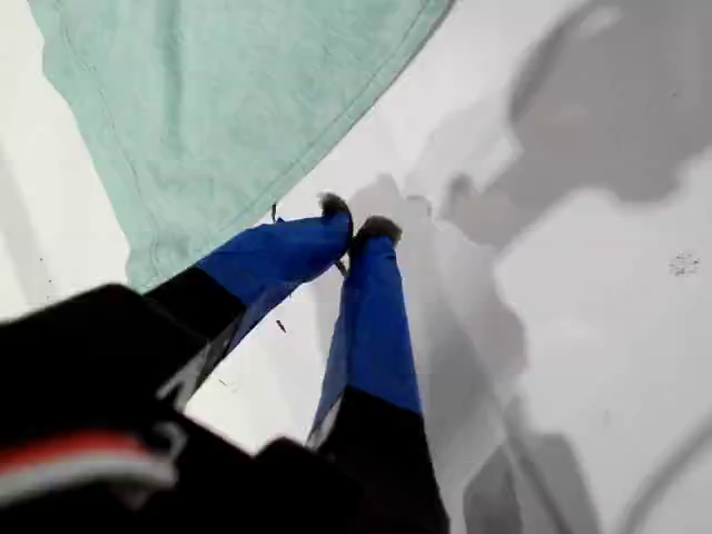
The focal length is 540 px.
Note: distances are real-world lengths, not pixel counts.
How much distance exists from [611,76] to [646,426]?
0.104 m

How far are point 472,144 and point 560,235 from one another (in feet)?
0.136

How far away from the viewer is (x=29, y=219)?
0.320 metres

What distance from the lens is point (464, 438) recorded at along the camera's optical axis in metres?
0.193

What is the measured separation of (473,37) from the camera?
6.96 inches

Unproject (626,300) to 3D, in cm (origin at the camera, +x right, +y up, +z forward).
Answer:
(8.1, -1.0, 16.3)

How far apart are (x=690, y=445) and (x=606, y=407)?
0.023 meters

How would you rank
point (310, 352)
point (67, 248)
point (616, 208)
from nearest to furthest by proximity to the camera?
point (616, 208), point (310, 352), point (67, 248)

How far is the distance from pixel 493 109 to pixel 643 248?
6.3 centimetres

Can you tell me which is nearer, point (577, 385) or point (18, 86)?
point (577, 385)

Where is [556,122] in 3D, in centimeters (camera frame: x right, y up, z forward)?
(6.3, 4.4, 16.8)

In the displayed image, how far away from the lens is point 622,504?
0.555ft

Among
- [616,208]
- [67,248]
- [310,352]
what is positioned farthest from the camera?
[67,248]

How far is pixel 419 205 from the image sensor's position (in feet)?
0.641

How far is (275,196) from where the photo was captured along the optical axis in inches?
8.79

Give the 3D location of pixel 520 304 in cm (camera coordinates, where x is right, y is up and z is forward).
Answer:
(5.5, -1.2, 17.9)

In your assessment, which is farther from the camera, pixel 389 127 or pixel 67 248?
pixel 67 248

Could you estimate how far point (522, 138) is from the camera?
0.174 meters

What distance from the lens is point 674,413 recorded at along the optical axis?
0.159m

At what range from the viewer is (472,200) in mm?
185

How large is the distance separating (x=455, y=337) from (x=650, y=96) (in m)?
0.095

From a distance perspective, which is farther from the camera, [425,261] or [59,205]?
[59,205]

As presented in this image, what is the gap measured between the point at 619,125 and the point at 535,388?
0.279 feet
